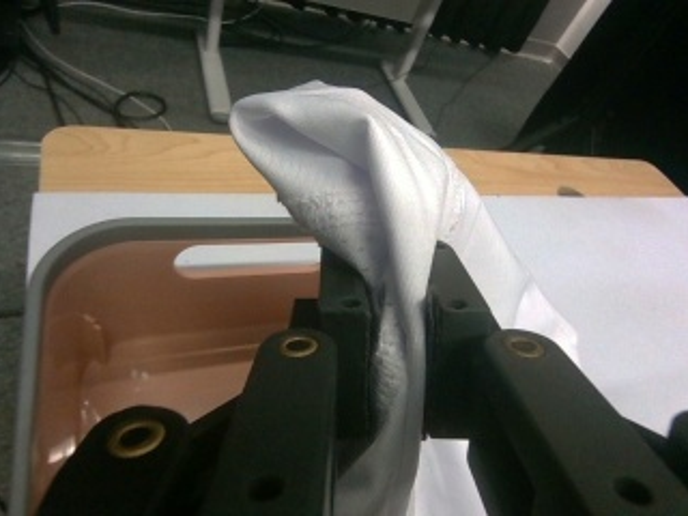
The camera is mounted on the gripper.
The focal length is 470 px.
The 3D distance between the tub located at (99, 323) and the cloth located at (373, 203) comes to 18.5cm.
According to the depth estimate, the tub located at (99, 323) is 22.5cm from the camera.
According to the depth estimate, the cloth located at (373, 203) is 9.5cm from the camera.
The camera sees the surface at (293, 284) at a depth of 26.5cm.
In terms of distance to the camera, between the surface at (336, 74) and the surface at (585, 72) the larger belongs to the surface at (336, 74).
